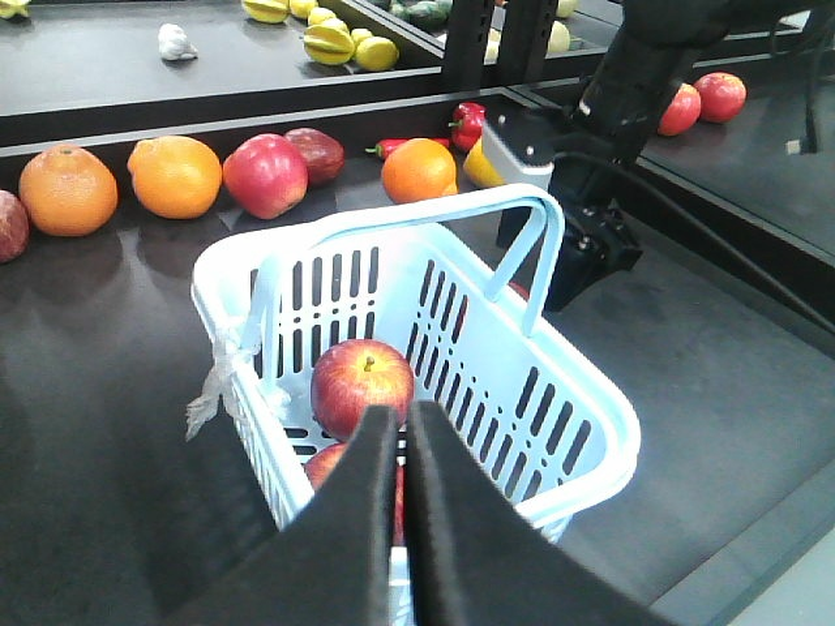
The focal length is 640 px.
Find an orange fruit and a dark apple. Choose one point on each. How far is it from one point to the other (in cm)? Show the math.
Orange fruit: at (68, 188), depth ~ 63.9 cm
Dark apple: at (360, 372), depth ~ 47.0 cm
Gap in the image plane ~ 33.8 cm
Depth gap = 63.9 - 47.0 = 16.9 cm
Distance = sqrt(gap in the image plane**2 + depth gap**2) = sqrt(33.8**2 + 16.9**2) = 37.8 cm
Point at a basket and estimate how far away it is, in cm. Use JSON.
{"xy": [386, 274], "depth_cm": 51.8}
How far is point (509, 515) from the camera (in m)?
0.08
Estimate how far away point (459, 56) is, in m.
1.00
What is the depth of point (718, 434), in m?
0.56
